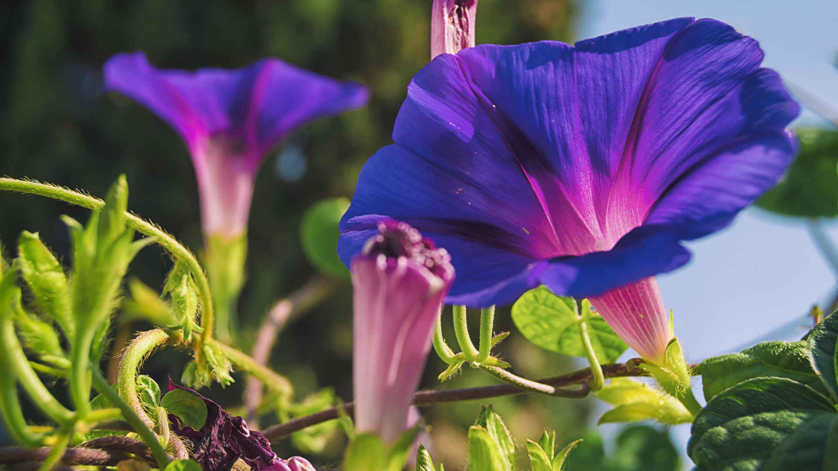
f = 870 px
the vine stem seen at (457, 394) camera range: 150 millimetres
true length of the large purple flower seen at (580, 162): 76 millimetres
